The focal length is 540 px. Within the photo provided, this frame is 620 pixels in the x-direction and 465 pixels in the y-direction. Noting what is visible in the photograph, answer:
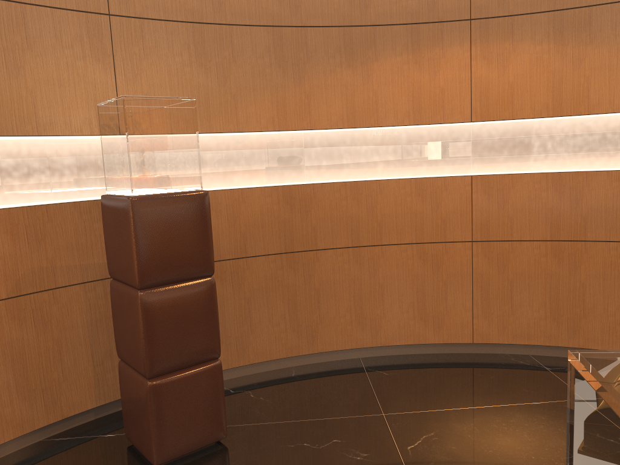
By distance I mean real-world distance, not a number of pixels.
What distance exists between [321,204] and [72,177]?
69.2 inches

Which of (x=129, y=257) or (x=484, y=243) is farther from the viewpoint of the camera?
(x=484, y=243)

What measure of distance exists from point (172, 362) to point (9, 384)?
1035mm

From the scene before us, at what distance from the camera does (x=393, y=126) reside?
412cm

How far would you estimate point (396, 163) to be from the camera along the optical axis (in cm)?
416

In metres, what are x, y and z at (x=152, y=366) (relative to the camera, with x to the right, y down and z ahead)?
(-0.83, 0.70, 2.83)

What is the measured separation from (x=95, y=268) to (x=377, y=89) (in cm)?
238

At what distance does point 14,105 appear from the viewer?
305 cm

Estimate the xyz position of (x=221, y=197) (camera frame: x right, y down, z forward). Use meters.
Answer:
(-0.64, -0.25, 3.88)

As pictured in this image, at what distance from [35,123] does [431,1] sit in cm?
286

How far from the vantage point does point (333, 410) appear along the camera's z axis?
139 inches

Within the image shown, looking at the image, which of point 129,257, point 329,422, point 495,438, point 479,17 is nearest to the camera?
point 129,257

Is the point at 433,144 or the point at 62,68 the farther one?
the point at 433,144

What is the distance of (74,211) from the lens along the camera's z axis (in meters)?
3.33

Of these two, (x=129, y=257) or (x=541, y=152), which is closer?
(x=129, y=257)

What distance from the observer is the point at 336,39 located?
3.99 meters

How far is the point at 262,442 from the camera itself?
3162mm

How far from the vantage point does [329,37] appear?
13.1 feet

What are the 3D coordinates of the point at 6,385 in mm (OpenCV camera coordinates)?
(-1749, 886, 3100)

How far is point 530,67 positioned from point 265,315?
8.82 feet

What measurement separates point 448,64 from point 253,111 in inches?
59.1

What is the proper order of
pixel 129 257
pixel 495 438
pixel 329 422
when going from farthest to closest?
pixel 329 422 > pixel 495 438 > pixel 129 257

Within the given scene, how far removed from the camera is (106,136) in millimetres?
2913
